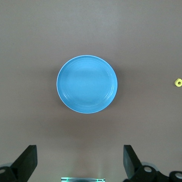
Input: What is the depth gap between the gripper fingertips and the blue plate at (87, 84), along the approach direction only? Use centimetres.
Output: Approx. 33.9 centimeters
